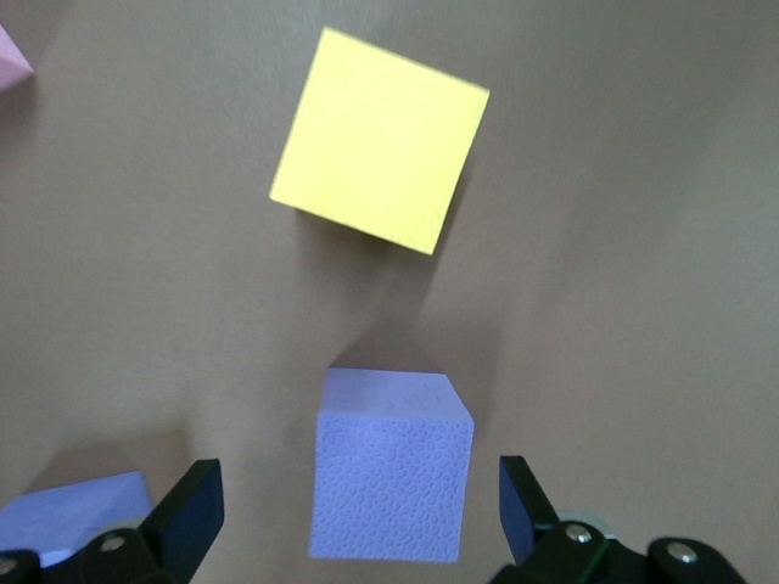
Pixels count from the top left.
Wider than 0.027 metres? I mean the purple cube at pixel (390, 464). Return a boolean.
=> true
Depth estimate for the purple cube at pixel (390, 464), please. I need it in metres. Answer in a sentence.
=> The z-distance from the camera to the purple cube at pixel (390, 464) is 0.172 metres.
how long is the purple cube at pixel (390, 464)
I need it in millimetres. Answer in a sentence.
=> A ruler laid along the purple cube at pixel (390, 464) would read about 80 millimetres.
